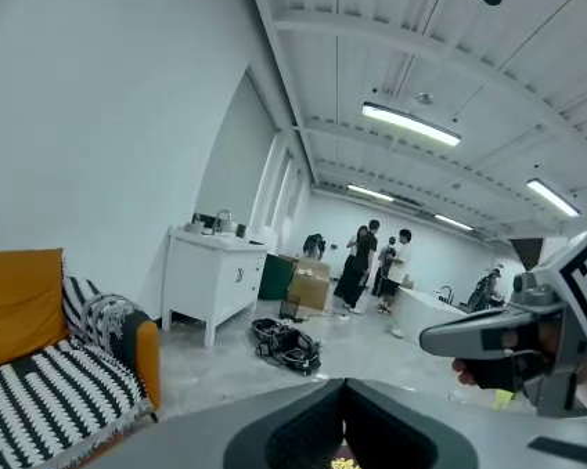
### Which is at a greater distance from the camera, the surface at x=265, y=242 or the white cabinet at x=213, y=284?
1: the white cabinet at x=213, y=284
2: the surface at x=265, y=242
2

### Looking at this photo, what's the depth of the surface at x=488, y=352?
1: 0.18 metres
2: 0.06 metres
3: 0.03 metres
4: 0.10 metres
4

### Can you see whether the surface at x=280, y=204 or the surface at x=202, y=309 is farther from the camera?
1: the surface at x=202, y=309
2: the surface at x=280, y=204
2

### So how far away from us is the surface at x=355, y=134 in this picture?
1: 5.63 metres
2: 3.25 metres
2

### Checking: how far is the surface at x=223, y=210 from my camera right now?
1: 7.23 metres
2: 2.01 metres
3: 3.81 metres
2

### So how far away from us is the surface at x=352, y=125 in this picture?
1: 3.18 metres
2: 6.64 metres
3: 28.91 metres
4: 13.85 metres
1

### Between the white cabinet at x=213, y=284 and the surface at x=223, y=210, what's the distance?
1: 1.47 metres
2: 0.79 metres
2

